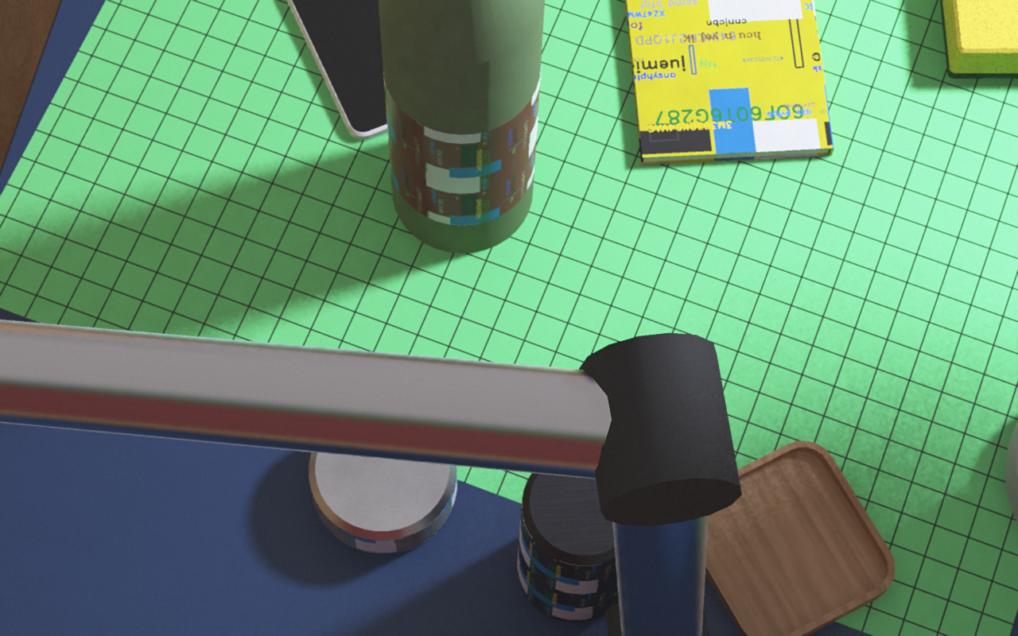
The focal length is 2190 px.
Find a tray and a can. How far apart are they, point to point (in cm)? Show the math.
Tray: pixel (794, 546), depth: about 127.2 cm
Can: pixel (566, 548), depth: about 114.5 cm
Gap across the image: about 13.6 cm
Depth gap = 127.2 - 114.5 = 12.7 cm
Total distance = sqrt(gap across the image^2 + depth gap^2) = sqrt(13.6^2 + 12.7^2) = 18.6 cm
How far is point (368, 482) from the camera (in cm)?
124.9
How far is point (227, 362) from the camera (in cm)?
83.5
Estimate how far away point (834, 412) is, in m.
1.31
